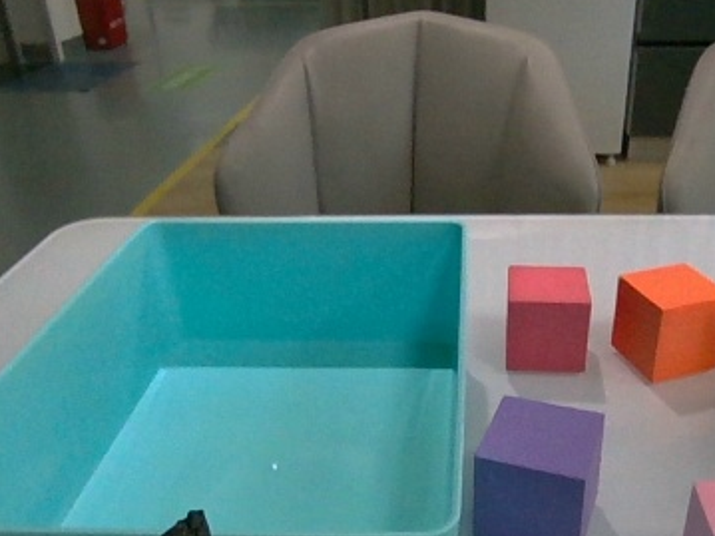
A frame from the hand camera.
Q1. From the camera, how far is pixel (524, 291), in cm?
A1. 55.9 cm

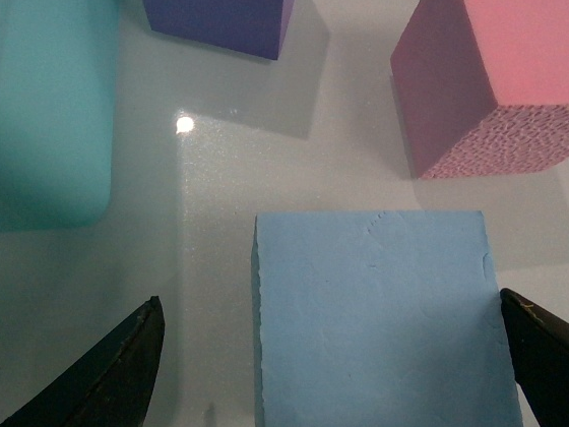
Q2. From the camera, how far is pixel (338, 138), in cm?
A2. 18.4 cm

